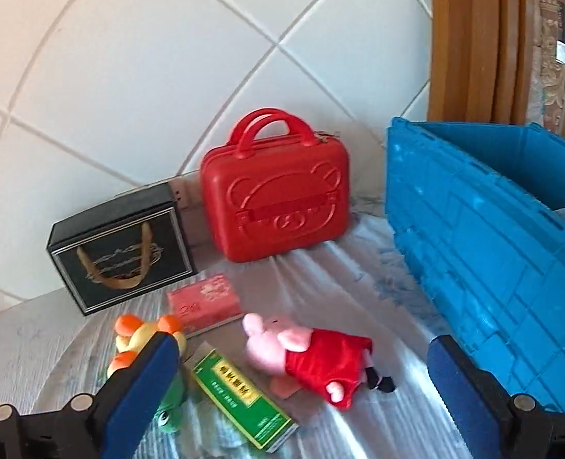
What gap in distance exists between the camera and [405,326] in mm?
488

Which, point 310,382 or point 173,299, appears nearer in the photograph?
point 310,382

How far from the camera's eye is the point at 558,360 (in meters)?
0.20

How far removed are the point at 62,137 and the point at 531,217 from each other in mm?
757

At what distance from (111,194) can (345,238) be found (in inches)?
21.02

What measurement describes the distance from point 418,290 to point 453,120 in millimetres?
537

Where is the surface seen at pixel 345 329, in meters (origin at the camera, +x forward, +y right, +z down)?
(0.499, 0.104, 0.165)

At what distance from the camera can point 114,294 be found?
1.871ft

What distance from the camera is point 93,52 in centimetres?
46.0

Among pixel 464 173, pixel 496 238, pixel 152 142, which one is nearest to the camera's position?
pixel 496 238

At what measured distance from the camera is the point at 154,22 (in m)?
0.48

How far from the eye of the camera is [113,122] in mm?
548

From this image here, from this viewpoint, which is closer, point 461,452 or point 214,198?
point 461,452

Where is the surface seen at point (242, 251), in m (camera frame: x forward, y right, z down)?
(0.634, -0.080, 0.043)

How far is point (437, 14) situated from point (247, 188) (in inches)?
26.78

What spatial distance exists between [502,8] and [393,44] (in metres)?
0.41

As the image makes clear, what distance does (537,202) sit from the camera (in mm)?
241

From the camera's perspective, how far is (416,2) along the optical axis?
0.66 metres

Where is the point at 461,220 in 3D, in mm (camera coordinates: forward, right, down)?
(351, 223, -14)

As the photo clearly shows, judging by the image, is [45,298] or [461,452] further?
[45,298]

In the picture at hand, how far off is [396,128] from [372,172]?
412mm

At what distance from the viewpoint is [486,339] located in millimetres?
319

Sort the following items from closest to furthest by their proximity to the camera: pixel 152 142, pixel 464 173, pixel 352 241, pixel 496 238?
1. pixel 496 238
2. pixel 464 173
3. pixel 152 142
4. pixel 352 241
